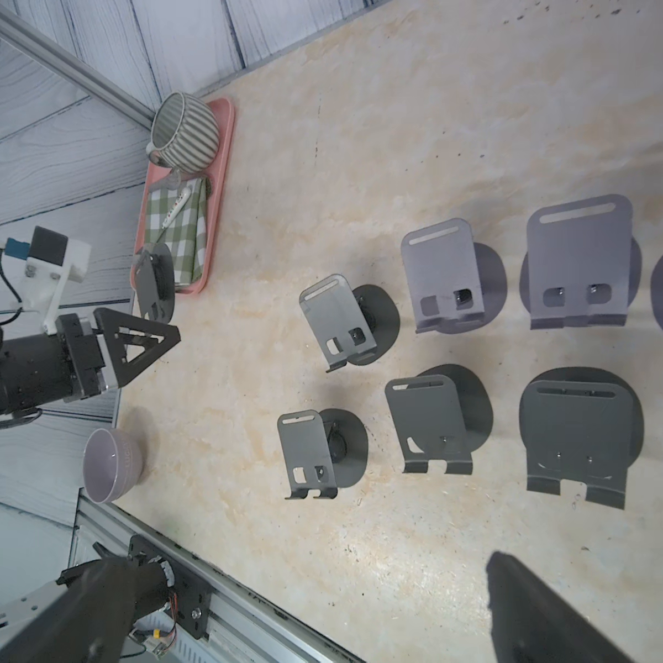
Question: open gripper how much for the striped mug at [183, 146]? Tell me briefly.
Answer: 4.4 inches

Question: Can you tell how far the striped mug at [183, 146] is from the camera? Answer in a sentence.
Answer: I'd say 22.0 inches.

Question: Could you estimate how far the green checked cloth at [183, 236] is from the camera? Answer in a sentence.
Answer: It's about 24.2 inches away.

